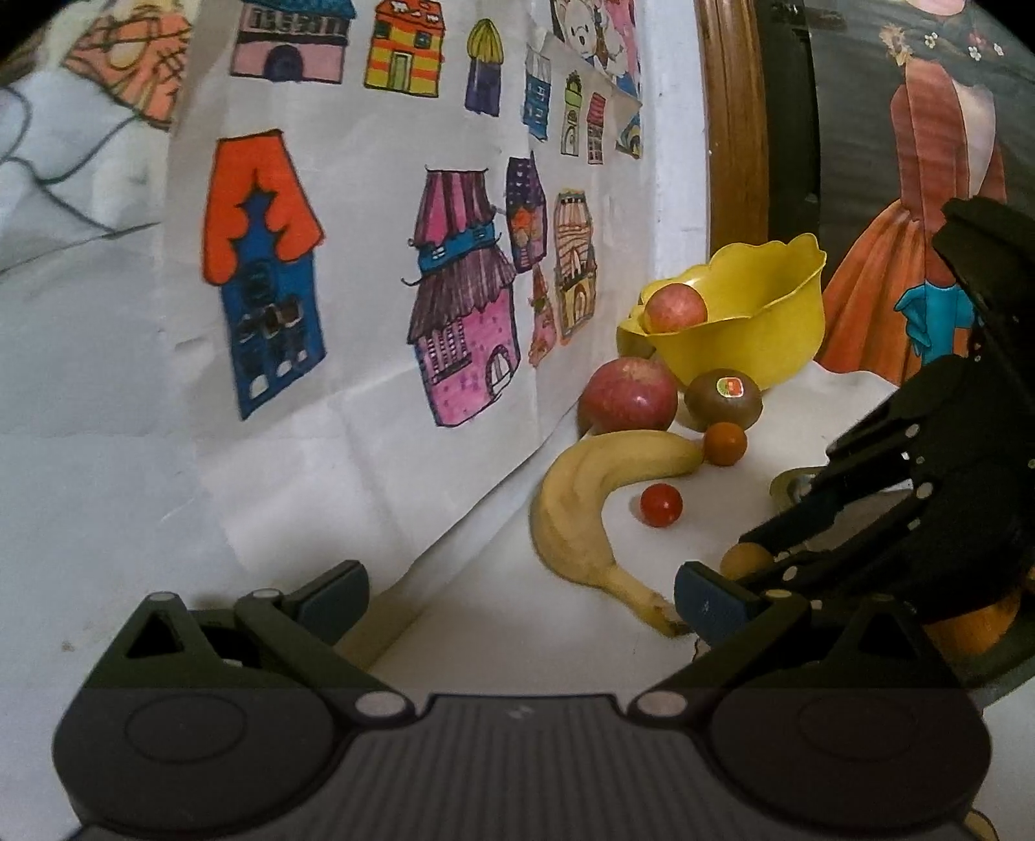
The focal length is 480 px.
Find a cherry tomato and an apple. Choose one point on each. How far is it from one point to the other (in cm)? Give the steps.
Cherry tomato: pixel (659, 503), depth ≈ 26.1 cm
Apple: pixel (631, 393), depth ≈ 32.7 cm
Difference in the image plane ≈ 6.9 cm
Depth difference = 32.7 − 26.1 = 6.6 cm
Straight-line distance = √(difference in the image plane² + depth difference²) = √(6.9² + 6.6²) = 9.5 cm
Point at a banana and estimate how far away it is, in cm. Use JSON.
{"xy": [569, 535], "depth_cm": 22.9}
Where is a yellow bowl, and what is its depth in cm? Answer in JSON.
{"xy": [763, 328], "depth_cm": 34.1}
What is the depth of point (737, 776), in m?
0.04
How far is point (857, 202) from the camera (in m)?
0.57
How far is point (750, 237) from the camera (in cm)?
51.4
